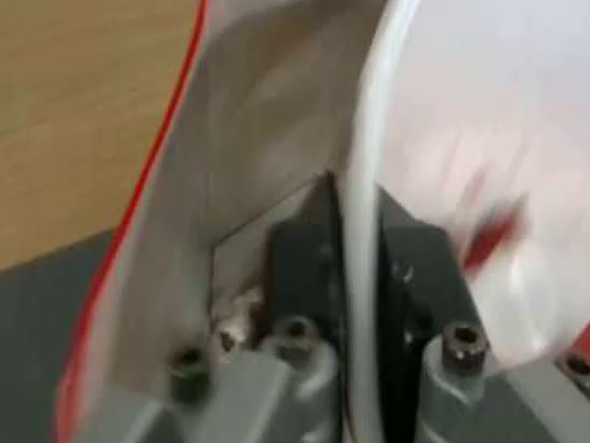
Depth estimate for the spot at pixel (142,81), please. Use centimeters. 52.7 centimeters
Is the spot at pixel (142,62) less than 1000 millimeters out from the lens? yes
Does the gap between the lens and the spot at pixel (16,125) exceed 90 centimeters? no
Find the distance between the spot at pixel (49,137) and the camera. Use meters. 0.487 meters
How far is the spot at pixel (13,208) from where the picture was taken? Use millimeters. 453 millimeters
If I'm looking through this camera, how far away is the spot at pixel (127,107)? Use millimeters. 511 millimeters
